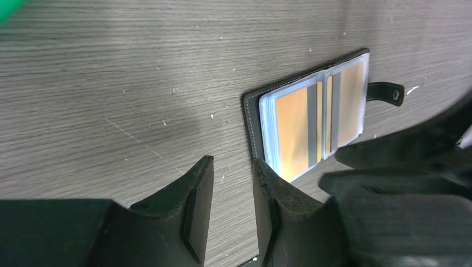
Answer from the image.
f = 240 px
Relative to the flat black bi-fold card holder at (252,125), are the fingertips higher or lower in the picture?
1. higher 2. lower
2. lower
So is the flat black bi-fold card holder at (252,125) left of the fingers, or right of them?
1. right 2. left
1. right
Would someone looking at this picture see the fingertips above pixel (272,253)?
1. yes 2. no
1. yes
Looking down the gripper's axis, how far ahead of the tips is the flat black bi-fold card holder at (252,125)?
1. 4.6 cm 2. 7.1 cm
1. 4.6 cm
